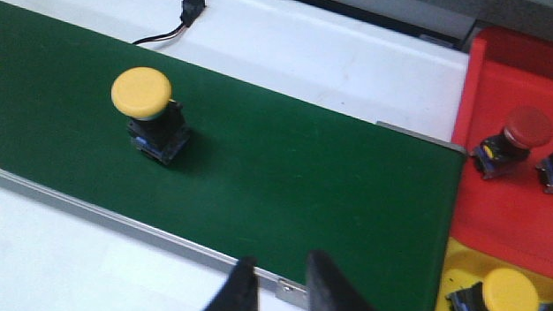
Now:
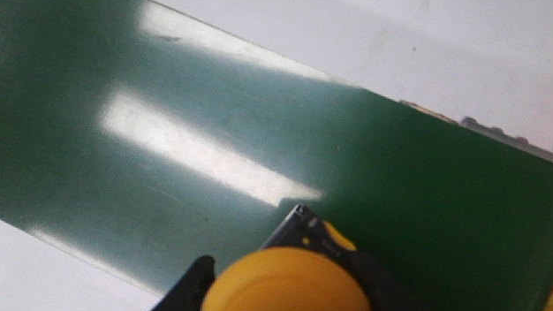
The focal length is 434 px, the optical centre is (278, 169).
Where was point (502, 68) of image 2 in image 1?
[399, 113]
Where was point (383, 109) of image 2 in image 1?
[328, 116]
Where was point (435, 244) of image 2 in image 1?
[370, 192]
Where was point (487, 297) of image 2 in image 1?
[407, 222]
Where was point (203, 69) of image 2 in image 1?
[212, 97]
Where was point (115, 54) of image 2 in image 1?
hidden
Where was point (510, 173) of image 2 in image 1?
[408, 148]
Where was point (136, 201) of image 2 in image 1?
[168, 178]
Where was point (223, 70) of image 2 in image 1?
[225, 98]
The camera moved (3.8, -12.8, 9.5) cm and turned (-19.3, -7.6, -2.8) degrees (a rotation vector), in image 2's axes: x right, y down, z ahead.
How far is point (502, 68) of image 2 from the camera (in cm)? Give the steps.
Same point in image 1: (399, 113)
Lens distortion: small
With the camera's turn undone = (399, 113) rotated by (19.3, 7.6, 2.8) degrees = (489, -48)
Disparity in y = -48 - 68 = -116 px
Pixels from centre = -48 - 169 = -217 px
Depth = (focal length · move down - pixels from centre · move ahead) / disparity = (434 · (-12.8) - (-217) · 9.5) / (-116) = (-5555.2 - (-2061.5)) / (-116) = -3493.7 / (-116) = 30.1 cm
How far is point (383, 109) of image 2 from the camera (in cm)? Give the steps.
Same point in image 1: (328, 116)
Lens distortion: small
With the camera's turn undone = (328, 116) rotated by (19.3, 7.6, 2.8) degrees = (404, -45)
Disparity in y = -45 - 109 = -154 px
Pixels from centre = -45 - 169 = -214 px
Depth = (focal length · move down - pixels from centre · move ahead) / disparity = (434 · (-12.8) - (-214) · 9.5) / (-154) = (-5555.2 - (-2033)) / (-154) = -3522.2 / (-154) = 22.9 cm
